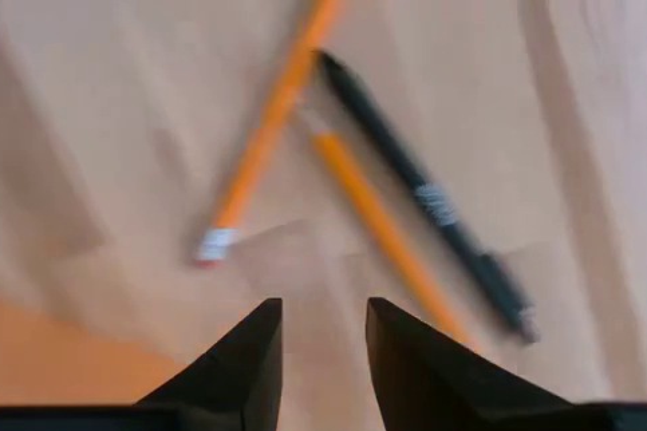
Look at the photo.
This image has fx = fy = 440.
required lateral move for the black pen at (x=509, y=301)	right
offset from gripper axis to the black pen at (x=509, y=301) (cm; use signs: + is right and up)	8.1, -3.0
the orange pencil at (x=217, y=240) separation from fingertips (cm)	7.9
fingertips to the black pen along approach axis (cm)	6.2
